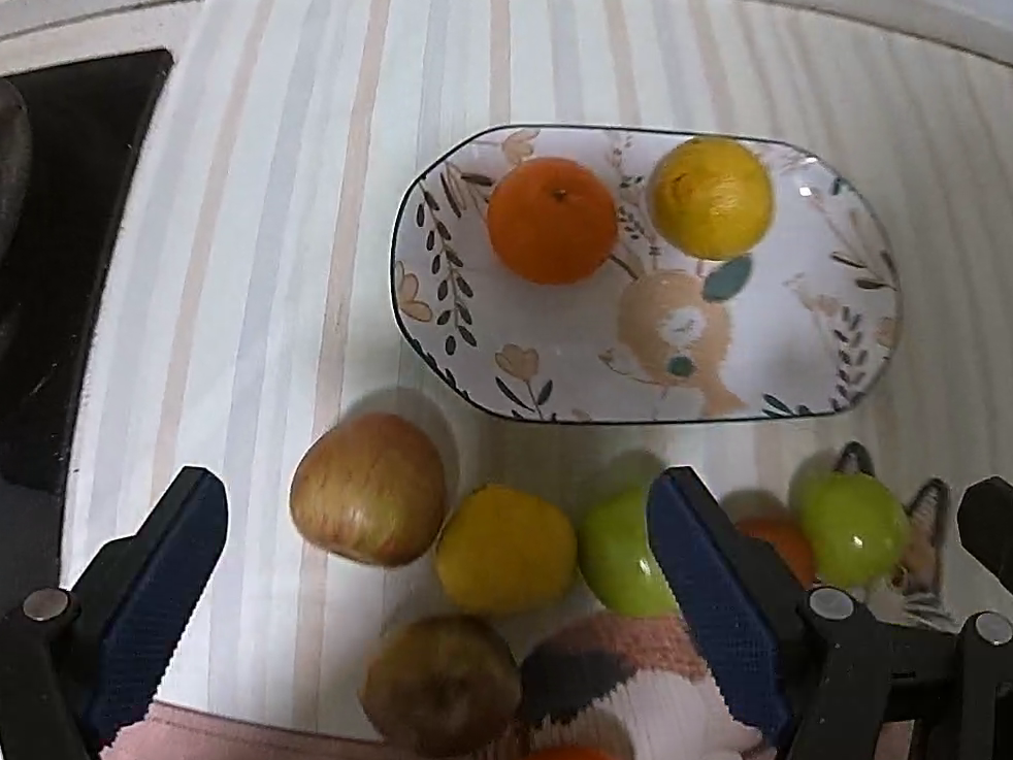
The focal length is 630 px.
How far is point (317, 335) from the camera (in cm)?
31.9
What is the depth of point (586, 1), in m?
0.392
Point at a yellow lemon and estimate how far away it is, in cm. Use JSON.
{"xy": [713, 199], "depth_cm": 26.7}
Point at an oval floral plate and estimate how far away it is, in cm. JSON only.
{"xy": [831, 364], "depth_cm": 28.3}
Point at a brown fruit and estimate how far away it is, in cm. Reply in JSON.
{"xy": [439, 686], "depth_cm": 20.8}
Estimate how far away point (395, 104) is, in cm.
36.7
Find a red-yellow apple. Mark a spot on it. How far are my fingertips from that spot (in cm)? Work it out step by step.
Where the fingertips would meet: pixel (432, 466), depth ≈ 13.1 cm
Red-yellow apple: pixel (370, 488), depth ≈ 23.4 cm
Forward = object depth − fingertip depth = 23.4 − 13.1 = 10.3 cm
Right of the fingertips ≈ -2.4 cm
Down from the fingertips ≈ 3.6 cm
Straight-line distance = √(forward² + right² + down²) = √(10.3² + (-2.4)² + 3.6²) = 11.2 cm
